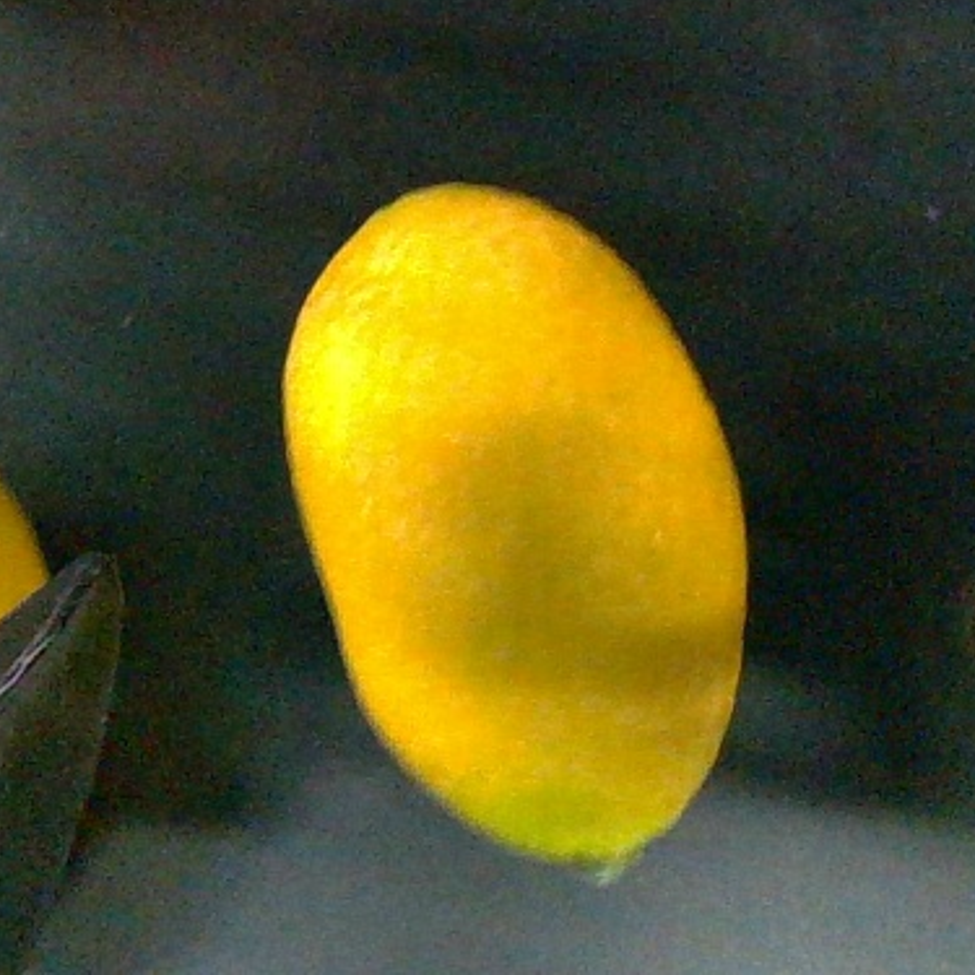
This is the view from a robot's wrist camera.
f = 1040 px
The forward offset of the lemon at (516,521) from the gripper's fingertips along the approach axis is 1.2cm.
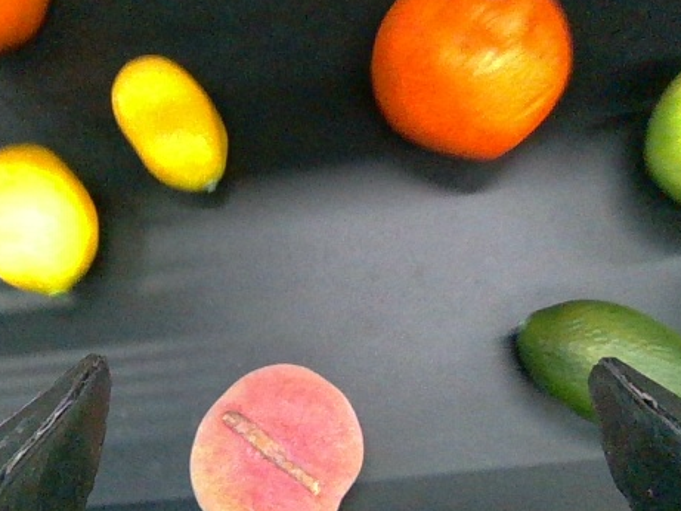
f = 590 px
The forward offset of the pink peach at (275,455) from the gripper's fingertips along the approach axis is 9.7cm.
